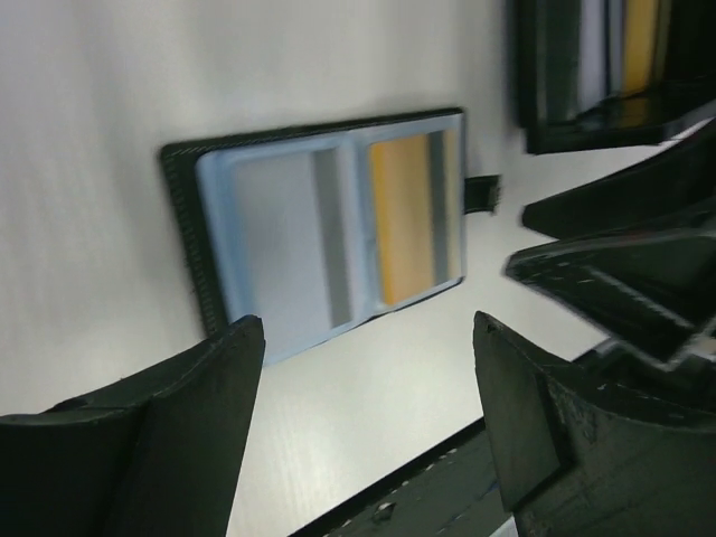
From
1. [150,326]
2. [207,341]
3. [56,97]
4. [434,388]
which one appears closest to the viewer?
[207,341]

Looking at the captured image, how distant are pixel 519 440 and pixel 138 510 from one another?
0.080 metres

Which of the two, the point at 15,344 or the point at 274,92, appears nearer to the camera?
the point at 15,344

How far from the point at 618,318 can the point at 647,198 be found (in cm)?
6.7

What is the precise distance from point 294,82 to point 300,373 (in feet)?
0.448

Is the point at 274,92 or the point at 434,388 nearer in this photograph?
the point at 274,92

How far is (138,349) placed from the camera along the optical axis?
6.74 inches

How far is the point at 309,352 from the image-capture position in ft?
0.725

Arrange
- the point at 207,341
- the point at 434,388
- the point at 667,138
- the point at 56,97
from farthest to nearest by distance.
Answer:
1. the point at 434,388
2. the point at 667,138
3. the point at 56,97
4. the point at 207,341

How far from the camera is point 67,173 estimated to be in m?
0.144

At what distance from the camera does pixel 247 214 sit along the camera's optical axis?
174 millimetres

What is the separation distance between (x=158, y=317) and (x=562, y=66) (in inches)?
9.35

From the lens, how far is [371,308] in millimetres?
226

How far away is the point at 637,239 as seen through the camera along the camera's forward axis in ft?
0.565

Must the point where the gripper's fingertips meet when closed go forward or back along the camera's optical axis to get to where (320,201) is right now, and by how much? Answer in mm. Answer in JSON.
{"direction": "forward", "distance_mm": 43}

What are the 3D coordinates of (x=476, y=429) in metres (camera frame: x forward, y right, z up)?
(0.332, 0.086, -0.122)

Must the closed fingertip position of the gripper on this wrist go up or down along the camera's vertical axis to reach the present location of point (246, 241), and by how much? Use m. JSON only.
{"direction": "up", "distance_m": 0.031}

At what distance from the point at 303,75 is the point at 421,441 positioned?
236mm

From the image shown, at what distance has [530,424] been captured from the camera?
9.5cm

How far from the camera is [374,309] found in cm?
22.7

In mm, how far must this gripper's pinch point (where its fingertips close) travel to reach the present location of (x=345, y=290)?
65

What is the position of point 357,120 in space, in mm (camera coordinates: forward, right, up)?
(204, -3, 69)

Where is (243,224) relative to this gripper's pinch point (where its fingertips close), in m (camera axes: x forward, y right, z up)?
(0.025, -0.049, 0.037)

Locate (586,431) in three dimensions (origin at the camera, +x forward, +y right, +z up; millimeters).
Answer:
(71, 36, -26)

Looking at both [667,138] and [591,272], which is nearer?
[591,272]

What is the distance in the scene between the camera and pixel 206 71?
0.161m
